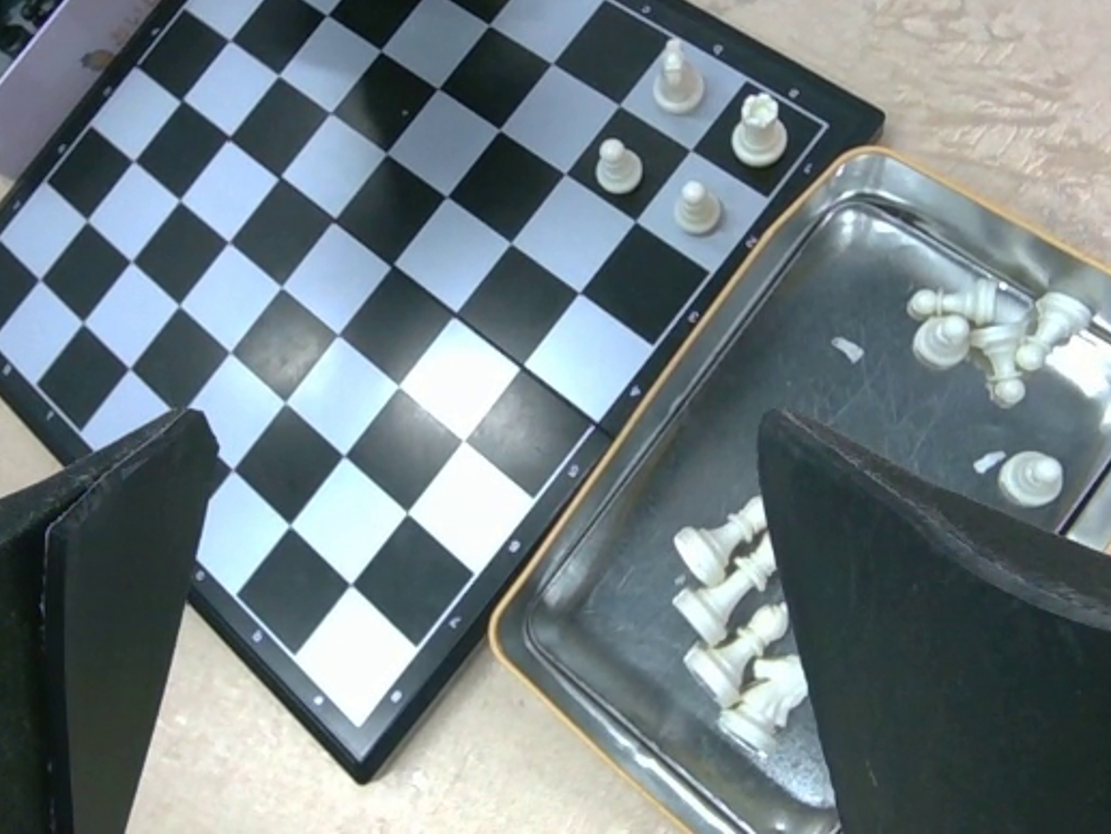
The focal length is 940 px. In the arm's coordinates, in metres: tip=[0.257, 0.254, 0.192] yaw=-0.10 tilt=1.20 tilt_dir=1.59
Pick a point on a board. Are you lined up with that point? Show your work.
Board: at (306, 243)
Going straight down, the gripper lands at: (640, 522)
Gap right in the picture ≈ -0.120 m
Gap up in the picture ≈ 0.107 m
Picture right, in the arm's axes = (cos(yaw), sin(yaw)) = (cos(-0.10), sin(-0.10)) = (0.995, -0.100)
Picture up, in the arm's axes = (-sin(yaw), cos(yaw)) = (0.100, 0.995)
Move = gap right × picture right + gap up × picture up = -0.120 × (0.995, -0.100) + 0.107 × (0.100, 0.995) = (-0.109, 0.118) m
Target = tip + move = (0.257, 0.254) + (-0.109, 0.118) = (0.148, 0.372) m
Length of the move = √((-0.109)² + 0.118²) = 0.161 m
Lined up (within 0.02 m)? 0.161 ≥ 0.02, so no
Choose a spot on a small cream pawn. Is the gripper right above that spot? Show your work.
Small cream pawn: at (718, 663)
Going straight down, the gripper lands at: (640, 522)
Gap right in the picture ≈ 0.023 m
Gap up in the picture ≈ -0.043 m
Picture right, in the arm's axes = (cos(yaw), sin(yaw)) = (cos(-0.10), sin(-0.10)) = (0.995, -0.100)
Picture up, in the arm's axes = (-sin(yaw), cos(yaw)) = (0.100, 0.995)
Move = gap right × picture right + gap up × picture up = 0.023 × (0.995, -0.100) + (-0.043) × (0.100, 0.995) = (0.019, -0.045) m
Target = tip + move = (0.257, 0.254) + (0.019, -0.045) = (0.276, 0.209) m
Length of the move = √(0.019² + (-0.045)²) = 0.049 m
Lined up (within 0.02 m)? 0.049 ≥ 0.02, so no
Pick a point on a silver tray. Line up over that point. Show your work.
Silver tray: at (800, 340)
Going straight down, the gripper lands at: (640, 522)
Gap right in the picture ≈ 0.056 m
Gap up in the picture ≈ 0.059 m
Picture right, in the arm's axes = (cos(yaw), sin(yaw)) = (cos(-0.10), sin(-0.10)) = (0.995, -0.100)
Picture up, in the arm's axes = (-sin(yaw), cos(yaw)) = (0.100, 0.995)
Move = gap right × picture right + gap up × picture up = 0.056 × (0.995, -0.100) + 0.059 × (0.100, 0.995) = (0.062, 0.053) m
Target = tip + move = (0.257, 0.254) + (0.062, 0.053) = (0.319, 0.307) m
Length of the move = √(0.062² + 0.053²) = 0.082 m
Already lined up (within 0.02 m)? 0.082 ≥ 0.02, so no
